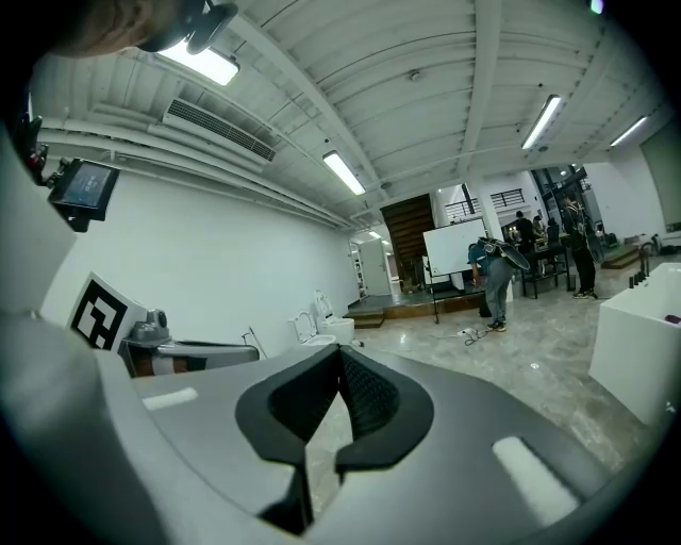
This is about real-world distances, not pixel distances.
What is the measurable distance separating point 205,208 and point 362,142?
2155mm

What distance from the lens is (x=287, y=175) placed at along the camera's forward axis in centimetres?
222.7

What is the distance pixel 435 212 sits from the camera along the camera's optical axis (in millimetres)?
3570

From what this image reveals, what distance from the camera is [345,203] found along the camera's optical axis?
3610 mm

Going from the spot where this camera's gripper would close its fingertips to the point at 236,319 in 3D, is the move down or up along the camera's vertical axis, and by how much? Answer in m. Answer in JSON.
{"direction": "down", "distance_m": 0.591}

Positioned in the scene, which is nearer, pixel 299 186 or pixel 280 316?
pixel 280 316

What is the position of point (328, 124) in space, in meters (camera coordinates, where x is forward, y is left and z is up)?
(1.459, 0.141, 1.598)

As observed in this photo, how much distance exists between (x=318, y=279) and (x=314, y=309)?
0.631 meters

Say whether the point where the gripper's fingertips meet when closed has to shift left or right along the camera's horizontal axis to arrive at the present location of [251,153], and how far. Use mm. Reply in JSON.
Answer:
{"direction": "left", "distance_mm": 963}

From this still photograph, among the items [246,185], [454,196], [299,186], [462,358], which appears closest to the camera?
[462,358]

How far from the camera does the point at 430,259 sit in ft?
8.919

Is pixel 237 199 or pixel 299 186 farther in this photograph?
pixel 299 186

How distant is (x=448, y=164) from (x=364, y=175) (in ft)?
5.595

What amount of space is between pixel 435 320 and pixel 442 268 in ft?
3.165

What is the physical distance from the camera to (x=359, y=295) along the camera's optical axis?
16.107 ft

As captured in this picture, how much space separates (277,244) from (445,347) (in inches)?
110.98

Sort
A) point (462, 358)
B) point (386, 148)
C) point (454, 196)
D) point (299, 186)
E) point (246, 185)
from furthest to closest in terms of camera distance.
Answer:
point (454, 196) → point (299, 186) → point (386, 148) → point (246, 185) → point (462, 358)

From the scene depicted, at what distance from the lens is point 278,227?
2560 millimetres

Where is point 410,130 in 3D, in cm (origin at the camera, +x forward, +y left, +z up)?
(165.3, -91.9, 179.5)

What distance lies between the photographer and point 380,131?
1672 mm

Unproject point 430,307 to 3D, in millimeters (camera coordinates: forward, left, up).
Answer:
(2976, -1828, -841)

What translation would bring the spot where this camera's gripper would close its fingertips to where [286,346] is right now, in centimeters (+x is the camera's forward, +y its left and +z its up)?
(210.5, 80.9, -116.6)

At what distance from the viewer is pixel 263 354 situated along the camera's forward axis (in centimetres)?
183.4

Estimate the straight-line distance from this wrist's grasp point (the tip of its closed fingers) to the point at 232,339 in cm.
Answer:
206.7

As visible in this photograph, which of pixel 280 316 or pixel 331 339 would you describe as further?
pixel 280 316

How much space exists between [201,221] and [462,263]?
3931 millimetres

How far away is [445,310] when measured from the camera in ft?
9.342
